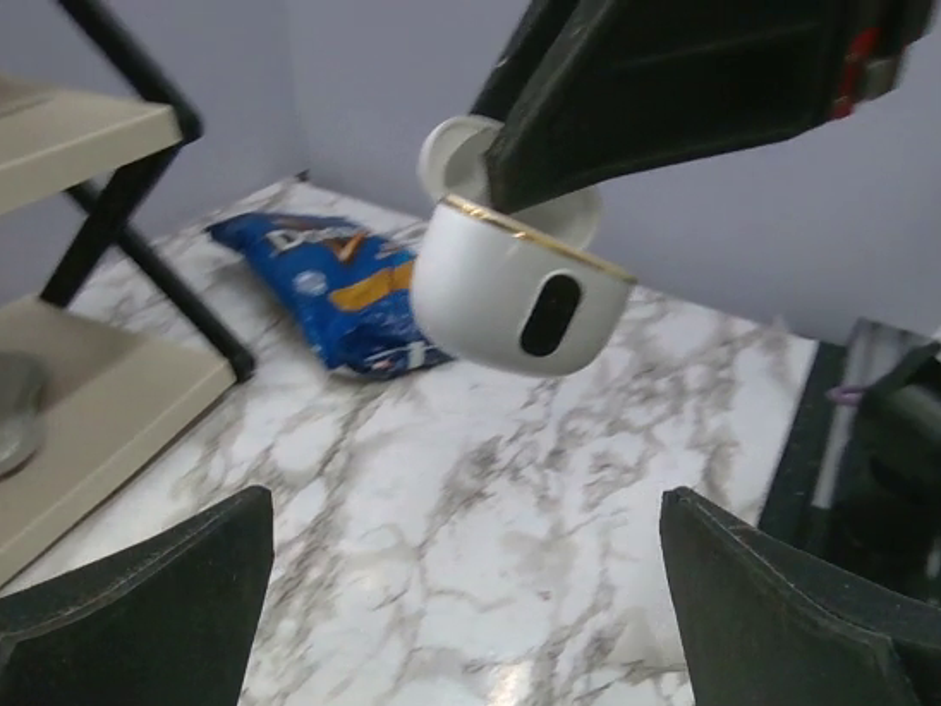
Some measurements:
[INFO] sideways move to the white charging case located at (509, 299): 9 mm to the right
[INFO] the white charging case located at (509, 299) distance from lens: 136 mm
